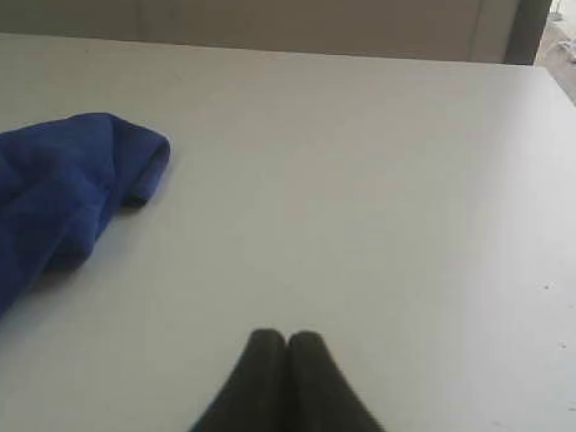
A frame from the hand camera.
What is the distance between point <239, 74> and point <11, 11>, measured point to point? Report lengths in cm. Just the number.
31.7
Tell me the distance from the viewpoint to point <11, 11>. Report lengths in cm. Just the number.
75.7
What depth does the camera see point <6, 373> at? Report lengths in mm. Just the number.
315
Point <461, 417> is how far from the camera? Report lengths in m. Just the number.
0.306
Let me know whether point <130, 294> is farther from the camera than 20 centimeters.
Yes
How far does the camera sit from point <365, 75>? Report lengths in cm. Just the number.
67.1
